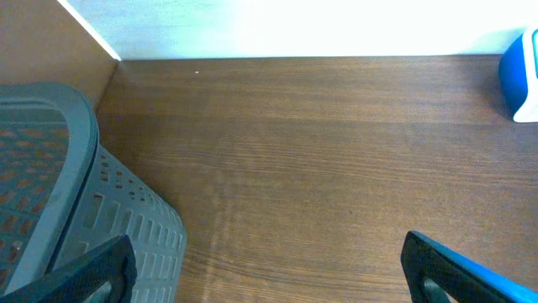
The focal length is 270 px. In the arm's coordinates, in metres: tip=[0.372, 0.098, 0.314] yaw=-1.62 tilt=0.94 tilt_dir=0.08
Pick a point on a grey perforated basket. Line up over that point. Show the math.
Grey perforated basket: pixel (68, 223)
Where the gripper would land: (308, 281)
Gap right in the image ~ -0.134 m
Gap up in the image ~ 0.022 m
Image right, in the arm's axes = (cos(yaw), sin(yaw)) = (cos(-1.62), sin(-1.62)) = (-0.049, -0.999)
Image up, in the arm's axes = (-sin(yaw), cos(yaw)) = (0.999, -0.049)
Move = gap right * image right + gap up * image up = -0.134 * (-0.049, -0.999) + 0.022 * (0.999, -0.049) = (0.029, 0.133) m
Goal = tip + move = (0.372, 0.098) + (0.029, 0.133) = (0.401, 0.231) m
Length of the move = sqrt(0.029**2 + 0.133**2) = 0.136 m
Lined up to begin with (within 0.02 m)? 0.136 >= 0.02, so no
